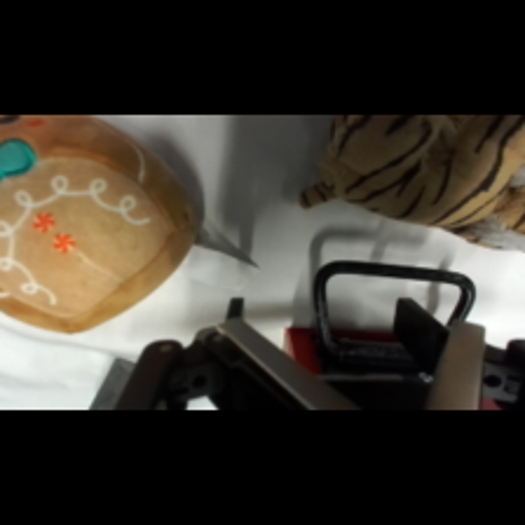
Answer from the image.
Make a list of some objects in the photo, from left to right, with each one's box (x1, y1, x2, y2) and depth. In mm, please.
- gingerbread plush toy: [0, 115, 197, 333], 107 mm
- tiger plush toy: [300, 115, 525, 251], 117 mm

